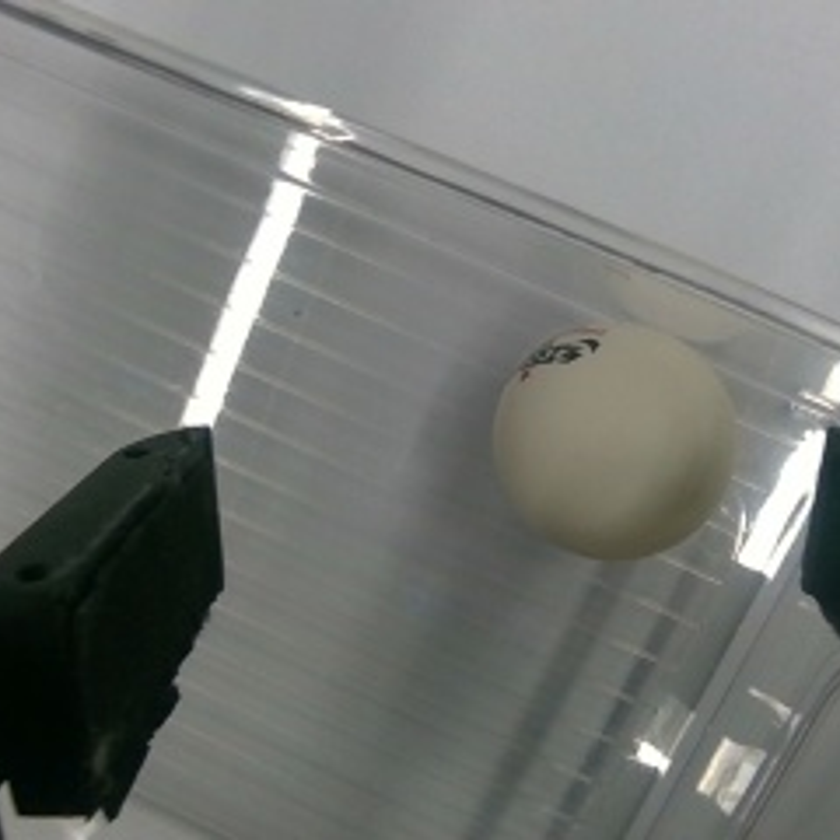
Question: How far is the ball at column 614, row 442 from where the picture was taken? Roughly is fine.
Answer: ~12 cm

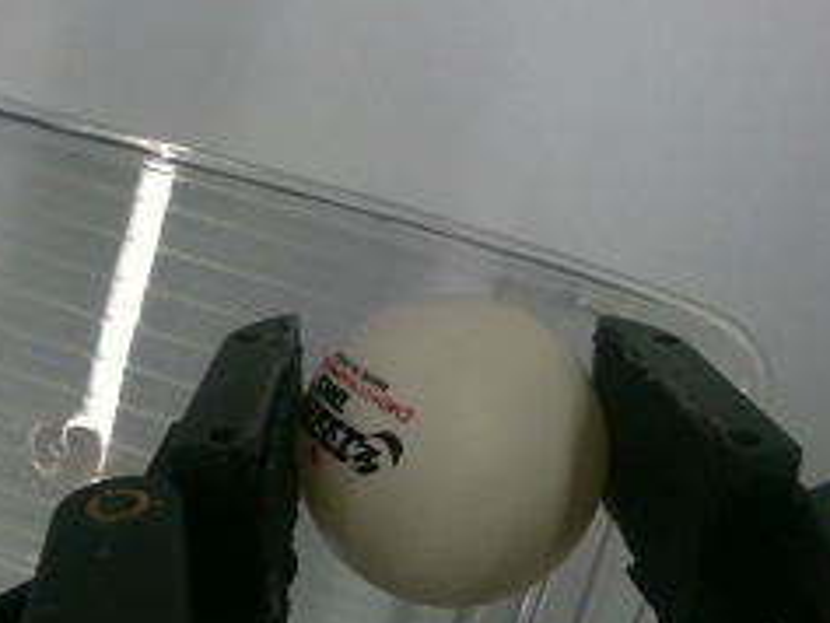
Question: How far is the white ping-pong ball at column 446, row 449 from where the picture was taken? Roughly is fine.
Answer: ~8 cm

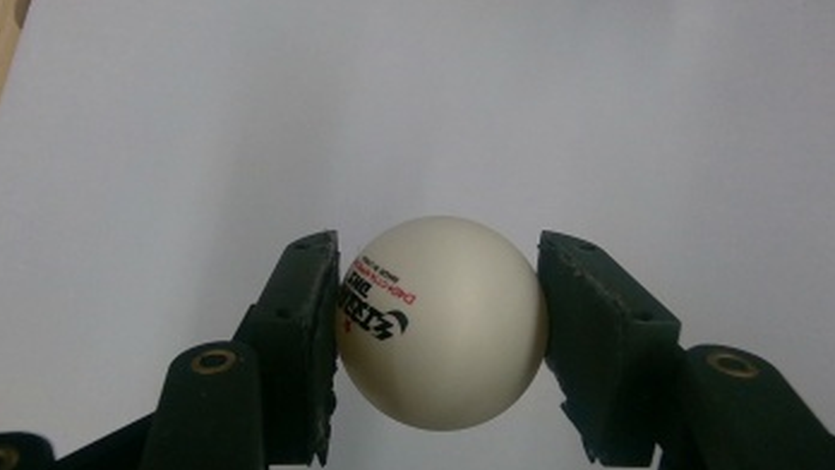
Question: How far is the white ball at column 440, row 320 from where the picture was taken? Roughly is fine.
Answer: ~8 cm

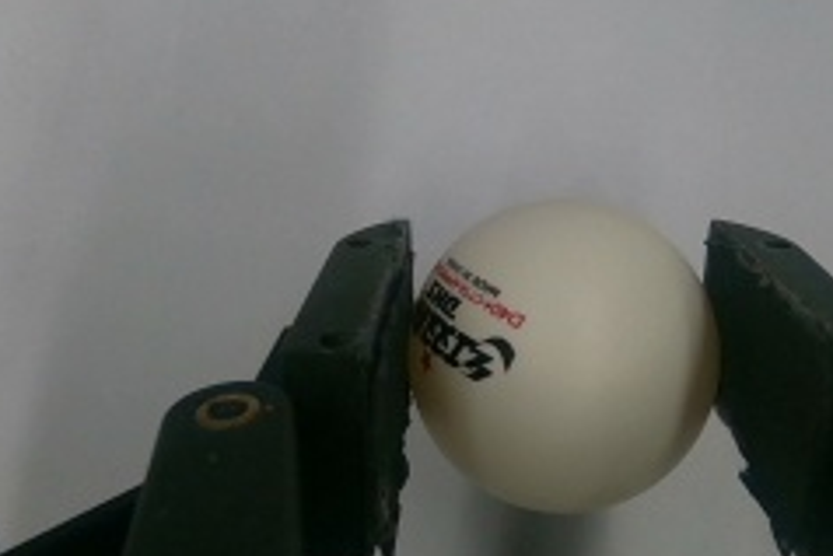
Question: How far is the ball at column 565, row 347 from where the picture was taken? Roughly is fine.
Answer: ~7 cm

